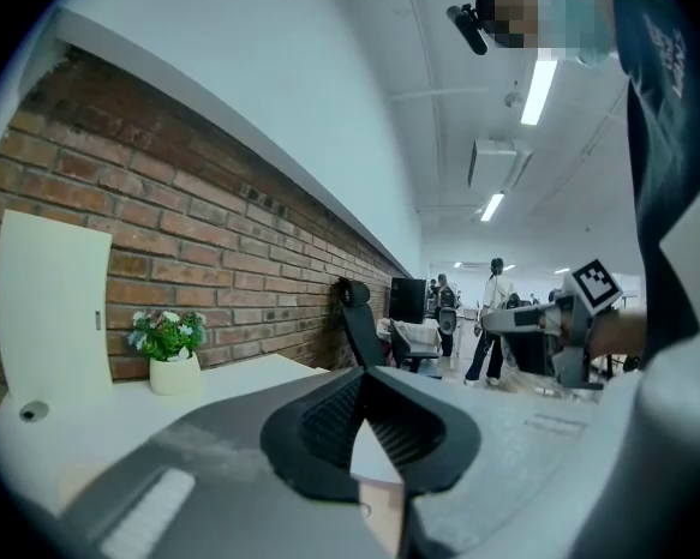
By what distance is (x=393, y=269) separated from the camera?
7.733 feet

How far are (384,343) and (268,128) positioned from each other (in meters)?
1.765

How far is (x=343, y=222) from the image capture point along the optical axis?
1124 millimetres

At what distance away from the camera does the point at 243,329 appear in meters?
0.551

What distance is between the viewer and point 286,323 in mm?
731

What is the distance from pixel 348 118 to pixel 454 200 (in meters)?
3.751

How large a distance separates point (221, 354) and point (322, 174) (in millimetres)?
724

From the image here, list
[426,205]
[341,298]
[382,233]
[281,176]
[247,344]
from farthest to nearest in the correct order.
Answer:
[426,205], [382,233], [341,298], [281,176], [247,344]

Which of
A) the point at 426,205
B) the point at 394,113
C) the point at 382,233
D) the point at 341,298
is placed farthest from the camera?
the point at 426,205

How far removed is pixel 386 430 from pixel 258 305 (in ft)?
2.049

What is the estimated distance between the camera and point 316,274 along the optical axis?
906mm

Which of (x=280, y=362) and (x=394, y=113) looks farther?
(x=394, y=113)

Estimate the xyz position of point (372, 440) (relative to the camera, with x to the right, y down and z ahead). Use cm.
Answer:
(3.7, 29.1, 26.3)

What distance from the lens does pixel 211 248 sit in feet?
1.467

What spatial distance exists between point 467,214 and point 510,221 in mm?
1354

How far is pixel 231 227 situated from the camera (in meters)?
0.495

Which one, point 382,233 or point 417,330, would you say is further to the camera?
point 417,330

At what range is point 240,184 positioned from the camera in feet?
1.638

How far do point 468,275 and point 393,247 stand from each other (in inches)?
141.77

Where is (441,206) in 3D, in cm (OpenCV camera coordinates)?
(190.9, -152.7, 336.9)

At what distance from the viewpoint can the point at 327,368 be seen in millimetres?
1019

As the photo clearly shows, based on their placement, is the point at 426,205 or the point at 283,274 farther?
the point at 426,205

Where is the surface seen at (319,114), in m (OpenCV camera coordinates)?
(-0.129, -0.663, 0.569)
